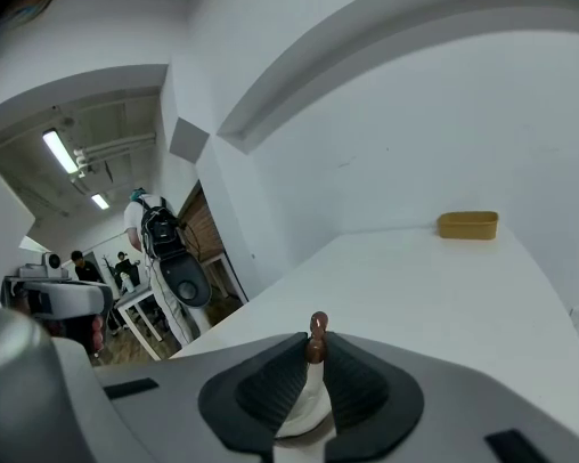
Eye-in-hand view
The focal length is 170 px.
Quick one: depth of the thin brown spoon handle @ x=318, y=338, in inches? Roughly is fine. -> 4 in
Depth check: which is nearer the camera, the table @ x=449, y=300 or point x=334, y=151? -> The table @ x=449, y=300
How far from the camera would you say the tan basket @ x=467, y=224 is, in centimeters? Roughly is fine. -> 30 cm
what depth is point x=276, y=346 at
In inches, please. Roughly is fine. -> 3 in
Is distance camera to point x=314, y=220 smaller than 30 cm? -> No
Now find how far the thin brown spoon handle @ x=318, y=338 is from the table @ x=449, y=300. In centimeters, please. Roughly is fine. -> 26 cm
